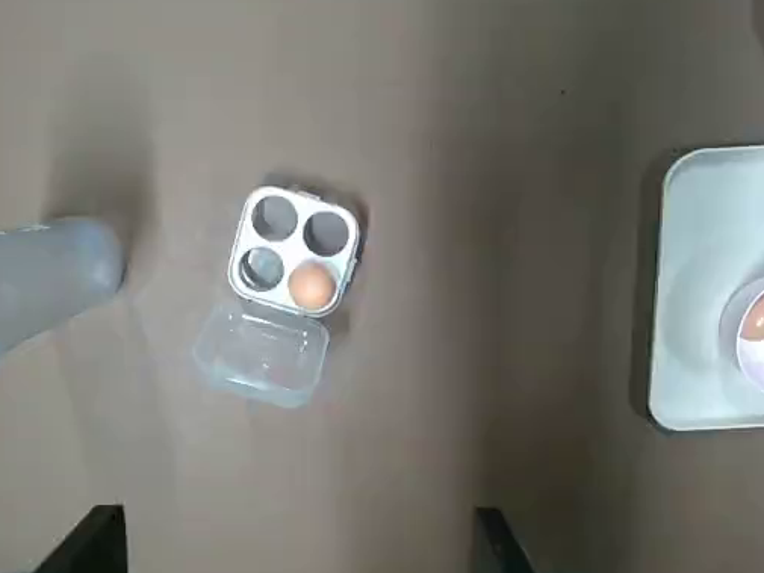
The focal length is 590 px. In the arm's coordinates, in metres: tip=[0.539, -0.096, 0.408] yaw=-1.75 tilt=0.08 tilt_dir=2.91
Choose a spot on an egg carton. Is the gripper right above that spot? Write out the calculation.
Egg carton: pixel (289, 227)
Where the gripper would land: (333, 296)
Error right in the picture ≈ -0.040 m
Error up in the picture ≈ 0.059 m
Picture right, in the arm's axes = (cos(yaw), sin(yaw)) = (cos(-1.75), sin(-1.75)) = (-0.178, -0.984)
Picture up, in the arm's axes = (-sin(yaw), cos(yaw)) = (0.984, -0.178)
Move = error right × picture right + error up × picture up = -0.040 × (-0.178, -0.984) + 0.059 × (0.984, -0.178) = (0.065, 0.029) m
Target = tip + move = (0.539, -0.096) + (0.065, 0.029) = (0.604, -0.067) m
Length of the move = √(0.065² + 0.029²) = 0.071 m
Lined up (within 0.02 m)? 0.071 ≥ 0.02, so no
